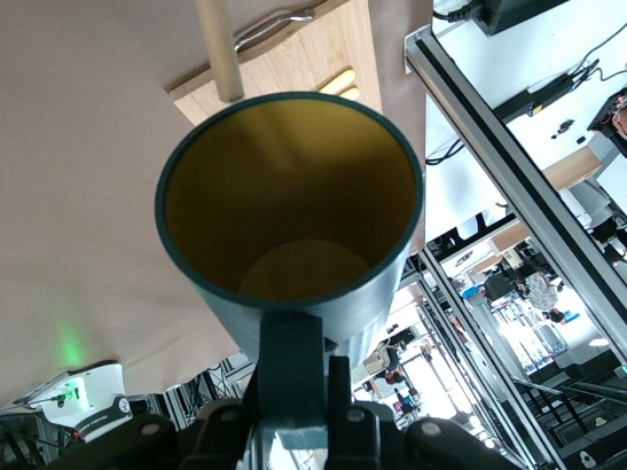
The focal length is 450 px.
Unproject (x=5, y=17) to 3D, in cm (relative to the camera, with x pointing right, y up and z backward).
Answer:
(-23.9, 16.8, -34.9)

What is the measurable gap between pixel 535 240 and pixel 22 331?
85.4cm

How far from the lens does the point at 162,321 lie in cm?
110.4

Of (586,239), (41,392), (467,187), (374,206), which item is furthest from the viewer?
(467,187)

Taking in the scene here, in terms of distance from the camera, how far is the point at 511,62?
0.791m

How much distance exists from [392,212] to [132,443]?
0.113m

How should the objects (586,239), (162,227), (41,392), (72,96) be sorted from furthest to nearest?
(41,392) > (586,239) > (72,96) > (162,227)

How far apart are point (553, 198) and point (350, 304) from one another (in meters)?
0.457

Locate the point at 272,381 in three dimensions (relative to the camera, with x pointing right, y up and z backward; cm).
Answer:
(-1.1, -3.9, -12.1)

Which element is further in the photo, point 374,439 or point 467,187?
point 467,187

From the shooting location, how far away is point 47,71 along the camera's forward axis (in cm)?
40.2

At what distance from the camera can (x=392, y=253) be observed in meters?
0.127

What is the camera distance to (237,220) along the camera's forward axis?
191 mm

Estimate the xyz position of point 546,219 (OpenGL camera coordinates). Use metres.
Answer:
(0.263, 0.018, -0.491)

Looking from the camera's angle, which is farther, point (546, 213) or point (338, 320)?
point (546, 213)

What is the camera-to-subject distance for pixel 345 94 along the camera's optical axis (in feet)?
1.974

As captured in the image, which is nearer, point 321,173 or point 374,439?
point 374,439

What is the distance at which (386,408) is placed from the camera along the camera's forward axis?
0.125 meters

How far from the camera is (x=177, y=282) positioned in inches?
36.86

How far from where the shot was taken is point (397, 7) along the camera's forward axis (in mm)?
528

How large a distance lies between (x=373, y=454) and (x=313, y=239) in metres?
0.139

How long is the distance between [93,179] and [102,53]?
0.621 ft

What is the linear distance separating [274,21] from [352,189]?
0.345 meters
